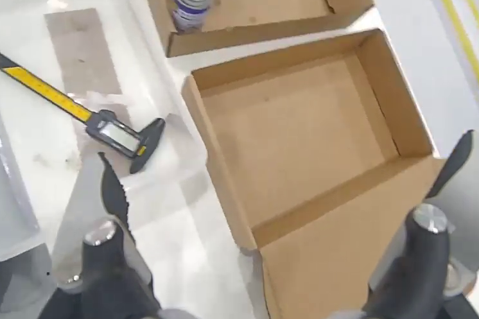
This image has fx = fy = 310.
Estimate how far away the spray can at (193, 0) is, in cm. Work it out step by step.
True span ≈ 3.8 cm
Edge pixels: (174, 0), (210, 0)
Span in pixels = 210 - 174 = 36 px
Distance from the camera = focal length · true span / span in pixels = 310 · 3.8 / 36 = 32.7 cm
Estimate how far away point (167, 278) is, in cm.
35.3
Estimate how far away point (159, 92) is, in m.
0.391
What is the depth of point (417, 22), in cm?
191.0
